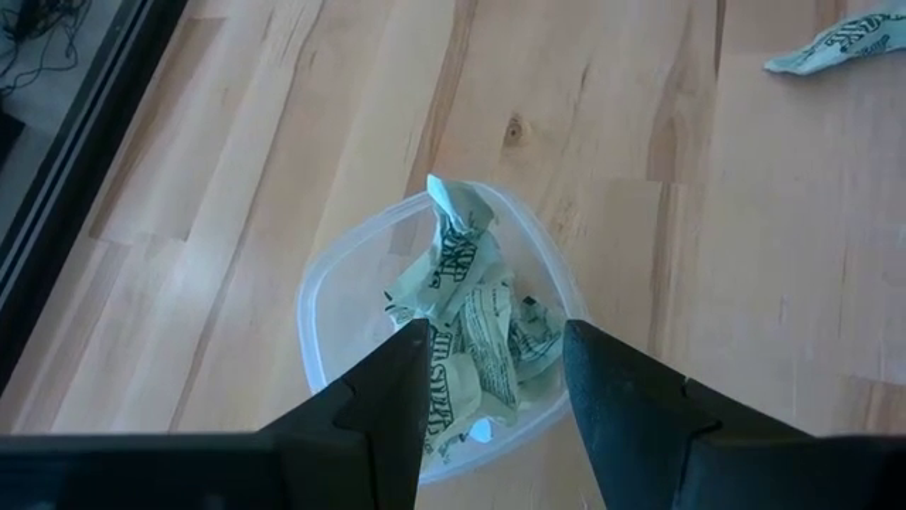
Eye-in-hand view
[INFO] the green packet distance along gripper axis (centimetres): 9
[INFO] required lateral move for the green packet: right
